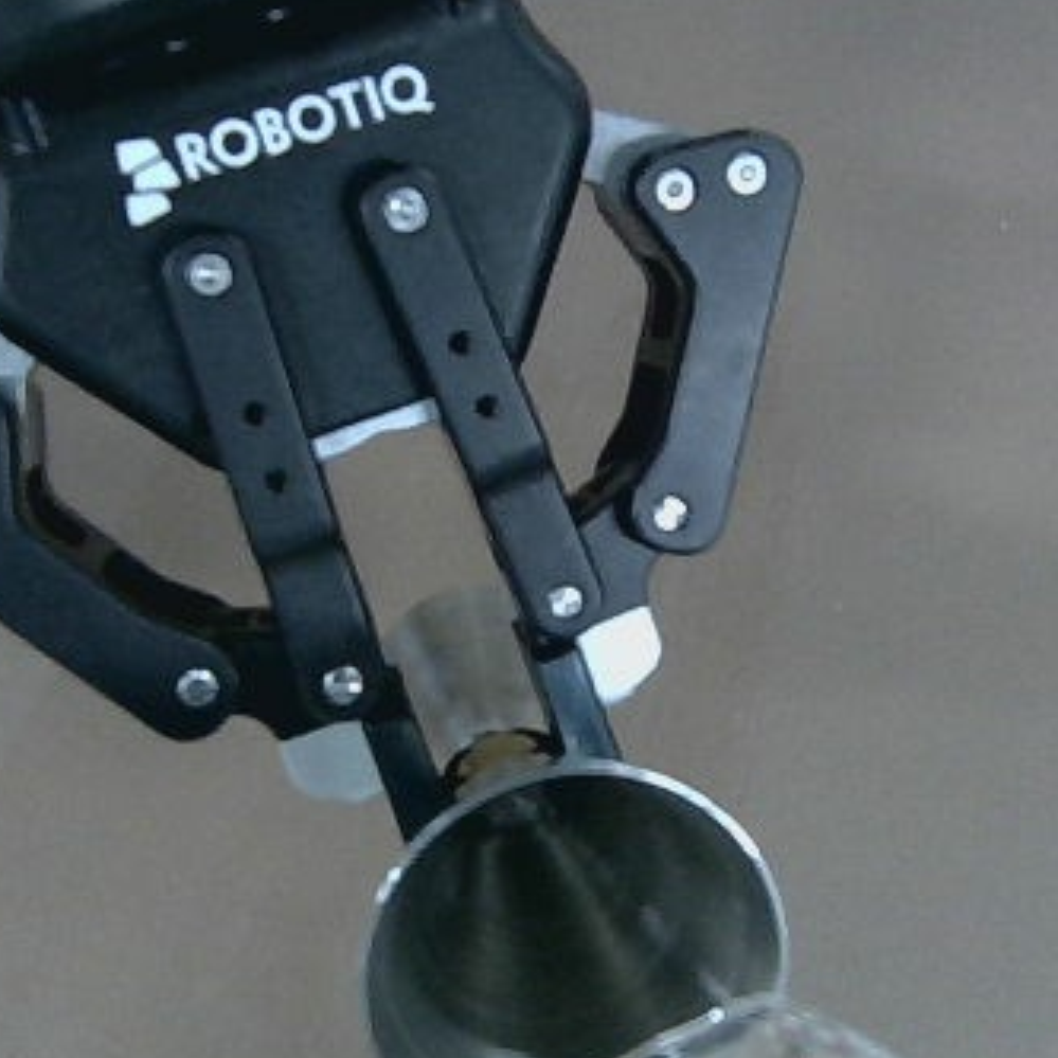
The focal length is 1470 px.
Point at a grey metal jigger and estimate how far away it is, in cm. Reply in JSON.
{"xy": [583, 903], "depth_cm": 17.5}
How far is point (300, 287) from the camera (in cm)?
17.6
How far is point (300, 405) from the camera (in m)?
0.178
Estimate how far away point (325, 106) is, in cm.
17.2
